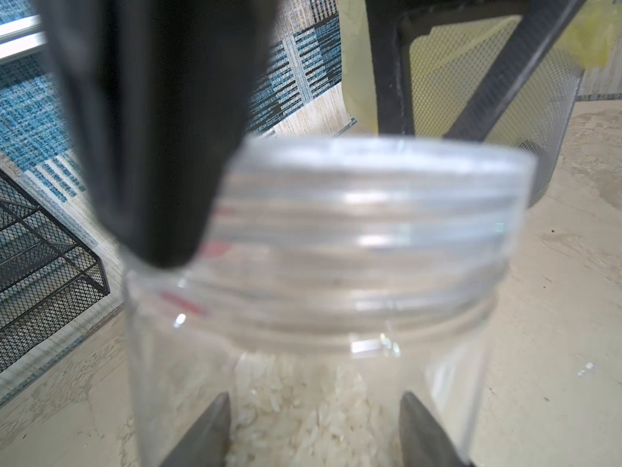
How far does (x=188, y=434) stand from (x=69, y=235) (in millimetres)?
538

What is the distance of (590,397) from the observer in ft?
0.611

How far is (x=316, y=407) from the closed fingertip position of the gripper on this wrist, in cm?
4.0

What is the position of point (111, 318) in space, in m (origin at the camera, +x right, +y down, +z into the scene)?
(-0.323, 0.128, 0.440)

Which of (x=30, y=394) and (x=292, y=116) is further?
(x=292, y=116)

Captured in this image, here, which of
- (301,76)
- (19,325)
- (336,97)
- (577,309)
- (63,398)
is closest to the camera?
(577,309)

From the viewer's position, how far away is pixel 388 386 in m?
0.174

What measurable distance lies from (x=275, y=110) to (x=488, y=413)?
61.9 centimetres

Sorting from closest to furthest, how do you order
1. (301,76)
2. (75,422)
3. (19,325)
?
(75,422)
(19,325)
(301,76)

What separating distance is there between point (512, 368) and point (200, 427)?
0.247m

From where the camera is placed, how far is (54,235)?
44.2 centimetres

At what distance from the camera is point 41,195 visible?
0.421 metres

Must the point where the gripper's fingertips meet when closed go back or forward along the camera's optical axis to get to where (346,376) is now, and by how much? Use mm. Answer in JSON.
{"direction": "back", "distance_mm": 31}

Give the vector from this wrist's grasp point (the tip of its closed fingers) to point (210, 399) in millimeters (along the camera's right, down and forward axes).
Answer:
(-72, 59, 88)

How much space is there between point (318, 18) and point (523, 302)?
674mm

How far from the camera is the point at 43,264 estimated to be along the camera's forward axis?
0.444 m

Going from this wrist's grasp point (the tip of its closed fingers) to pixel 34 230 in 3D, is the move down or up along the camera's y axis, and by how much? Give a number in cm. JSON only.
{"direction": "up", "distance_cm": 5.3}

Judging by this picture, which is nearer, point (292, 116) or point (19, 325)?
point (19, 325)

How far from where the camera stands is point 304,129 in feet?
2.236

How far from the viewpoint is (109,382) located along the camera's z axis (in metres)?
0.361

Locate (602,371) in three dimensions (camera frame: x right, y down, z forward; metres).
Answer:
(0.220, 0.097, 0.192)

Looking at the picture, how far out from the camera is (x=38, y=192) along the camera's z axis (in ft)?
1.372

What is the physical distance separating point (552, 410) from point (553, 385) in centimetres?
1.7

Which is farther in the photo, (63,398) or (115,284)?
(115,284)

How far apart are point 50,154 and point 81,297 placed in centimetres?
23.2

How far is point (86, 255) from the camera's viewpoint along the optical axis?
1.562 feet

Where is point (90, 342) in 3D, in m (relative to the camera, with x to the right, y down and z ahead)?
(-0.343, 0.159, 0.423)
